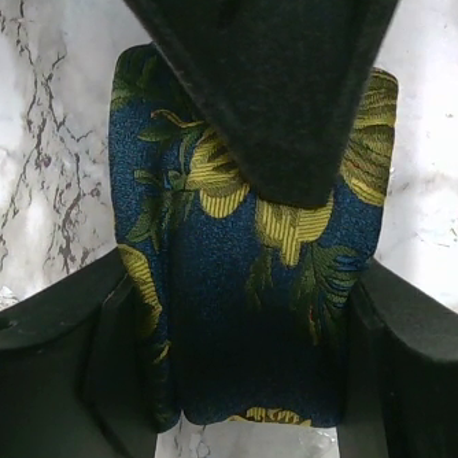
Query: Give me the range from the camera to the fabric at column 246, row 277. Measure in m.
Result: 0.096
